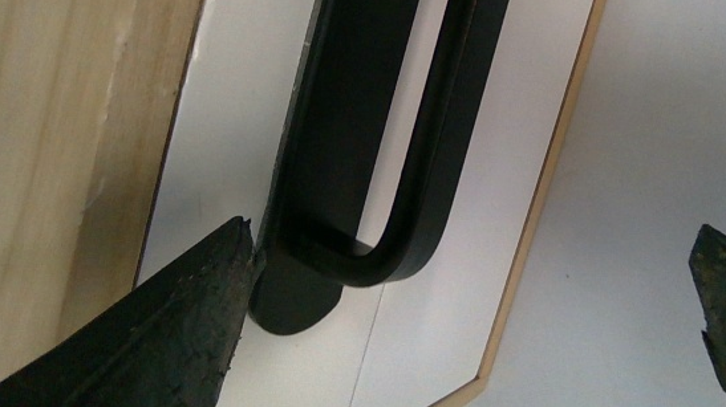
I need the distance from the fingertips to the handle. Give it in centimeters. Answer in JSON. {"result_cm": 3.6}
